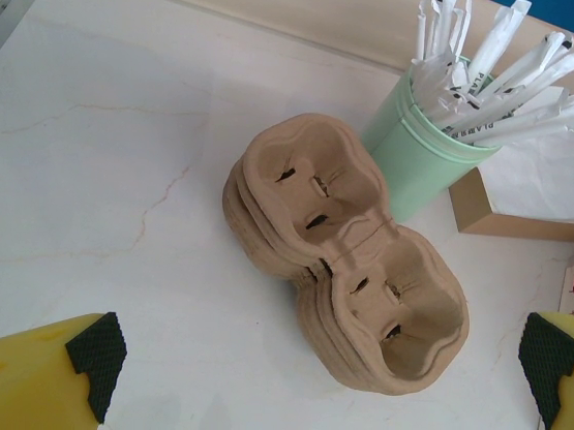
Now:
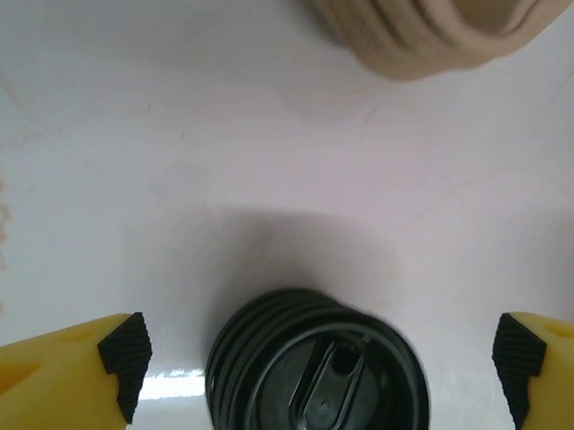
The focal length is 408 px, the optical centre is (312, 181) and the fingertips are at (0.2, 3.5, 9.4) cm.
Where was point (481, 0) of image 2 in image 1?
[408, 344]
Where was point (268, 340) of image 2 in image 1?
out of view
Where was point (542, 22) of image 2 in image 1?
[445, 363]
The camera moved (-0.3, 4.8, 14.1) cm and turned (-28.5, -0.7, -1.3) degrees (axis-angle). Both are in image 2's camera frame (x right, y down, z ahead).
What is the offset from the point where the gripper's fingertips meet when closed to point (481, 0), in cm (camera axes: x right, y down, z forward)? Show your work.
Same point in image 1: (408, 344)
Lens distortion: small
With the camera's turn undone = (408, 344) rotated by (28.5, 0.7, 1.3) degrees = (406, 135)
Shift in y = 135 - 0 = 135 px
Pixels from centre = 135 - 181 = -46 px
Depth = (focal length * move down - pixels from centre * move ahead) / shift = (408 * 4.8 - (-46) * 14.1) / 135 = (1958.4 - (-648.6)) / 135 = 2607 / 135 = 19.3 cm
Right of the camera ≈ 8.1 cm
Down from the camera ≈ -8.7 cm
Offset = (right, down, depth) - fingertips = (8.1, -8.7, 19.3) - (0.2, 3.5, 9.4) = (7.9, -12.2, 9.9) cm
Between the fingers? no
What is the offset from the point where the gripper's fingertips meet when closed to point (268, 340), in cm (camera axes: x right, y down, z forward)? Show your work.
Same point in image 1: out of view, so can't triangulate
Depth ≈ 17.4 cm
Right of the camera = (x - centre x) * depth / focal length = (268 - 312) * 17.4 / 408 = -1.9 cm
Down from the camera = (y - centre y) * depth / focal length = (340 - 181) * 17.4 / 408 = 6.8 cm
Offset = (right, down, depth) - fingertips = (-1.9, 6.8, 17.4) - (0.2, 3.5, 9.4) = (-2.1, 3.3, 8.0) cm
Between the fingers? no
